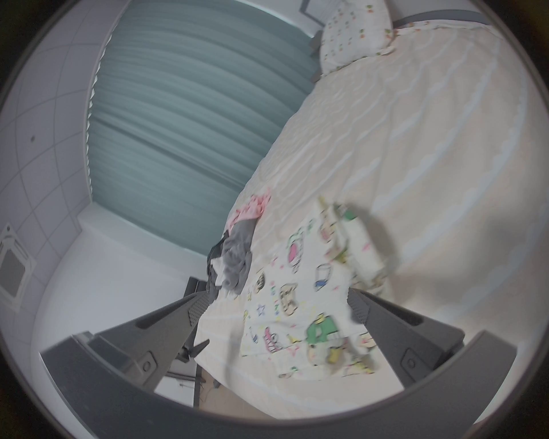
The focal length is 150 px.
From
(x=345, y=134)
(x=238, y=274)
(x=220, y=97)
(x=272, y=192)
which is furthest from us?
(x=220, y=97)

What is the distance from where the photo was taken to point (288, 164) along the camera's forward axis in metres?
0.559

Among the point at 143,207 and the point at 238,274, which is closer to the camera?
the point at 238,274

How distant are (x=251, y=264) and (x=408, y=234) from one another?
1.419 feet

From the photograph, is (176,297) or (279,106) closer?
(279,106)

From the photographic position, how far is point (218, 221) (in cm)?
202.9

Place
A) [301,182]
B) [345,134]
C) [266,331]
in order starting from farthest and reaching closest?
[301,182] > [345,134] > [266,331]

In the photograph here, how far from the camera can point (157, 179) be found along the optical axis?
1.541 m

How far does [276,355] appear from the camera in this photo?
0.585 feet

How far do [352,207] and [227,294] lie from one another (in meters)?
0.508

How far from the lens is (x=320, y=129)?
44.6 centimetres

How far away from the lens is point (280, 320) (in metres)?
0.198

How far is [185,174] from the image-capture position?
1.547 meters

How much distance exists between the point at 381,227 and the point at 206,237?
2.395 m

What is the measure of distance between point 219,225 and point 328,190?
2007 millimetres

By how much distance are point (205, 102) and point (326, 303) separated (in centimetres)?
169.2

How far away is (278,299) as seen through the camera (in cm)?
22.3

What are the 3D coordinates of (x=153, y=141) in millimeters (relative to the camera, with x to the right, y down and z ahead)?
(-1356, -878, 1252)

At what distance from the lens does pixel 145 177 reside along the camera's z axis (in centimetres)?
150.2

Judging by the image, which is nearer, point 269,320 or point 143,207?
point 269,320

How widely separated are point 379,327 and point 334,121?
499 millimetres

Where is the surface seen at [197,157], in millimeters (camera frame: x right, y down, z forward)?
(-842, -683, 1437)

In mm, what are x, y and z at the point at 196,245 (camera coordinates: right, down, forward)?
(-1324, 434, 2318)
